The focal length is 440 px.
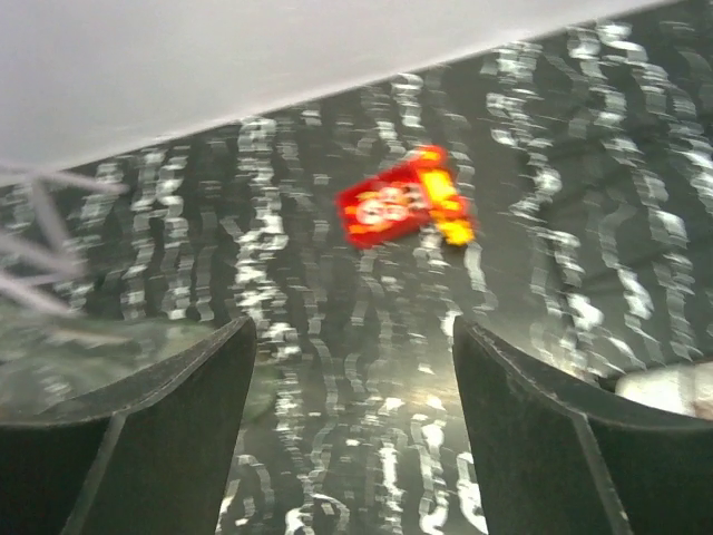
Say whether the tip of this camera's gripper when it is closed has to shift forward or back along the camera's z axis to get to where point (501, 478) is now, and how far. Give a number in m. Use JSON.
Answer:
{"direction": "back", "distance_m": 0.047}

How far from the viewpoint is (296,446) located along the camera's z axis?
444 millimetres

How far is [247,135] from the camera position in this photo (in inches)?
23.83

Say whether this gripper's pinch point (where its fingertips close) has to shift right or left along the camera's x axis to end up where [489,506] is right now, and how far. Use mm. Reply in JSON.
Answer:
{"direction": "right", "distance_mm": 36}

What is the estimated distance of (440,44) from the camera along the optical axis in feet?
1.822

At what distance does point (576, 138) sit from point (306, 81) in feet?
1.138

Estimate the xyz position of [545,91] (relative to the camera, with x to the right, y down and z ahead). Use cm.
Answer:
(22.6, -21.6, 51.9)

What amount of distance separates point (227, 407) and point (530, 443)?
78 millimetres

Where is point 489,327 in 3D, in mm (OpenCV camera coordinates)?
(134, 56, 441)

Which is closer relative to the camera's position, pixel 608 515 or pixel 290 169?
pixel 608 515

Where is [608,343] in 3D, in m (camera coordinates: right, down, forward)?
(0.238, 0.068, 0.409)

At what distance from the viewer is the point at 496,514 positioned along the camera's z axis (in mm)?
106

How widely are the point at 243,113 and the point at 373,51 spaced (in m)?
0.200

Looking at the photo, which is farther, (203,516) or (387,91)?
(387,91)

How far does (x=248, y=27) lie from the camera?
0.506 m

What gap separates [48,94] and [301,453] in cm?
55.0

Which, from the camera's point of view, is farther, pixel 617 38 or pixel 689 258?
pixel 617 38

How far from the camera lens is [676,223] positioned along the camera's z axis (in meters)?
0.432

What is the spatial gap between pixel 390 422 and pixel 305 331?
13.4 centimetres

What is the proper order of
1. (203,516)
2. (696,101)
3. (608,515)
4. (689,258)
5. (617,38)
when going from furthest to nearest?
(617,38), (696,101), (689,258), (203,516), (608,515)

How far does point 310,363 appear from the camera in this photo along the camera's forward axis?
47.1 cm

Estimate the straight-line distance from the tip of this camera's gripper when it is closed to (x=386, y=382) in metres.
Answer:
0.312

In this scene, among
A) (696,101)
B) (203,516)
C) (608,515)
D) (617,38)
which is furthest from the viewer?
(617,38)

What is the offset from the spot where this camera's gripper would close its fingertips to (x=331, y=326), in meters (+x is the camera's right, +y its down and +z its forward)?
(-0.027, 0.039, 0.331)

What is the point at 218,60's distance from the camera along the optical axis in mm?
541

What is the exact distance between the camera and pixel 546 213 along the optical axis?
467mm

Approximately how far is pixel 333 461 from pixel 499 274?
25.4 cm
